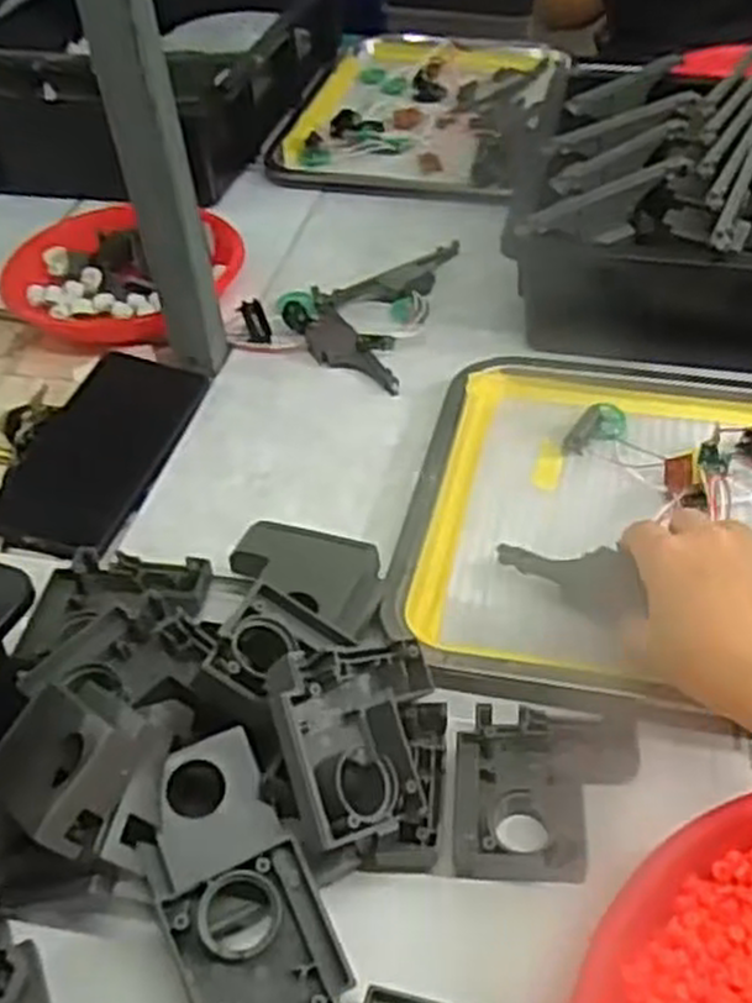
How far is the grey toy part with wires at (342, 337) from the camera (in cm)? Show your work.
Opposite edges: (456, 241), (389, 394)
Real size ≈ 12.5 cm
Apparent size = √((456 − 389)² + (394 − 241)²) = 167 px
Focal length ≈ 960 px
Depth = focal length × real size / apparent size = 960 × 12.5 / 167 = 71.9 cm
